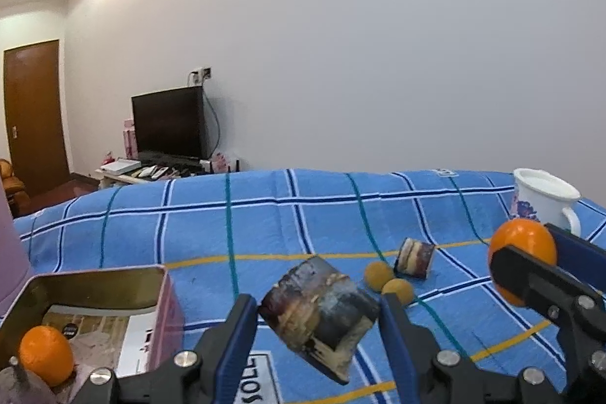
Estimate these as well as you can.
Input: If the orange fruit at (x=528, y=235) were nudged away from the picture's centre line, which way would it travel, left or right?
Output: Right
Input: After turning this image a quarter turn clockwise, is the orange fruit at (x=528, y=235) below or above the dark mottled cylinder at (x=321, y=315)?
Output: Below
